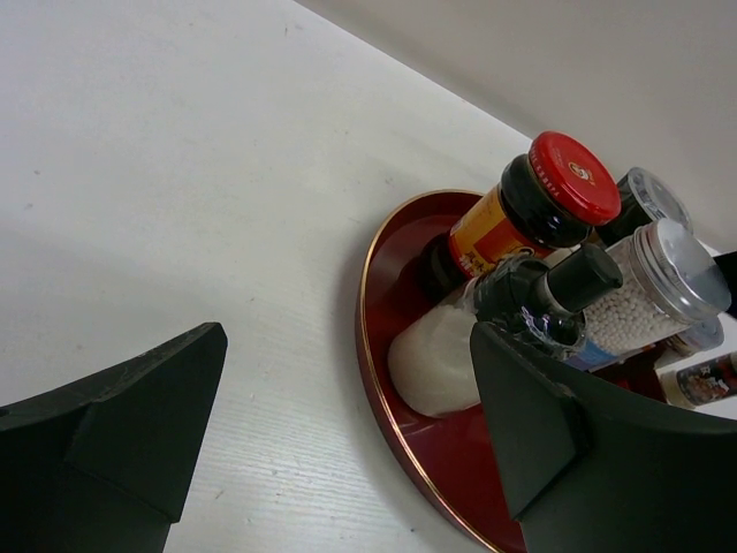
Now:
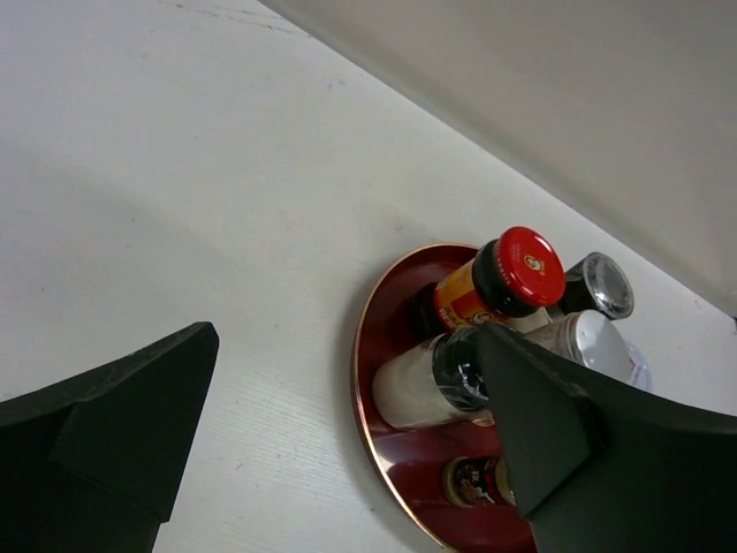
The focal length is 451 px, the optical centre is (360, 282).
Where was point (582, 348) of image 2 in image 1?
[672, 261]
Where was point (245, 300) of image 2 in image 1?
[206, 269]
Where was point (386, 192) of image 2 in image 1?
[367, 142]
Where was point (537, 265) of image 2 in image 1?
[584, 174]
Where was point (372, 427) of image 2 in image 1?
[398, 418]
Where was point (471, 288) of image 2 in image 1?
[502, 218]
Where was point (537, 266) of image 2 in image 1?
[584, 175]
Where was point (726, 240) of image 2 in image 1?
[732, 177]
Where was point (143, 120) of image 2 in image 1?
[45, 54]
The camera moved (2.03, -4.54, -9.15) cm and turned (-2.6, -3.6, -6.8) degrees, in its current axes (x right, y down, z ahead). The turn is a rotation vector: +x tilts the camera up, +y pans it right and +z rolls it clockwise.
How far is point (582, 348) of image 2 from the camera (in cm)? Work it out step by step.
Same point in image 1: (672, 261)
Lens distortion: small
With the camera's turn undone = (672, 261) rotated by (2.6, 3.6, 6.8) degrees = (718, 280)
Parallax in x = 718 − 582 = 136 px
Pixels from centre = 718 − 360 = 358 px
Depth = (focal length × move right − pixels from centre × move ahead) / parallax = (451 × 2.03 − 358 × (-9.15)) / 136 = (915.53 − (-3275.7)) / 136 = 4191.23 / 136 = 30.8 cm
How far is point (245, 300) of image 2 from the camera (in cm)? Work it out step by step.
Same point in image 1: (206, 269)
Lens distortion: small
With the camera's turn undone = (206, 269) rotated by (2.6, 3.6, 6.8) degrees = (240, 233)
Parallax in y = 233 − 300 = -67 px
Pixels from centre = 233 − 282 = -49 px
Depth = (focal length × move down − pixels from centre × move ahead) / parallax = (451 × (-4.54) − (-49) × (-9.15)) / (-67) = (-2047.54 − 448.35) / (-67) = -2495.89 / (-67) = 37.3 cm
